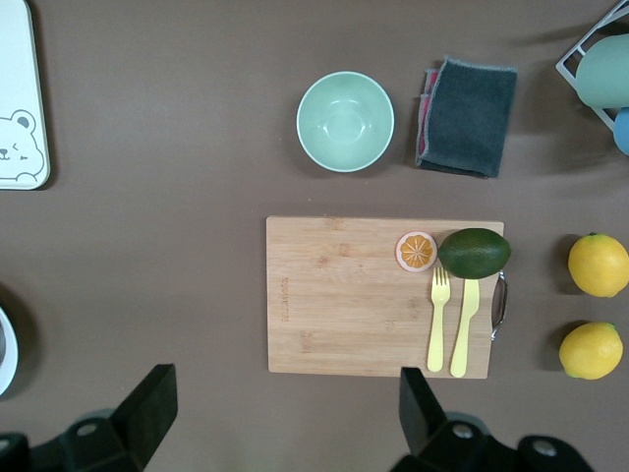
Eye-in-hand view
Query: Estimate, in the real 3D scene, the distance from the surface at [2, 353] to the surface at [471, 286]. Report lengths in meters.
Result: 0.715 m.
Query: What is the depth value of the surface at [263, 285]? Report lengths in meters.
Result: 0.571 m.
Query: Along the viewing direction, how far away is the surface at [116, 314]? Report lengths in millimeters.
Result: 593 mm.
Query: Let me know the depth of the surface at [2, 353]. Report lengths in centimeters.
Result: 58.2 cm.
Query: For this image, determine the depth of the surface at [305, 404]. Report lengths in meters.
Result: 0.603 m.
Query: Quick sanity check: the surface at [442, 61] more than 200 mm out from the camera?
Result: Yes.
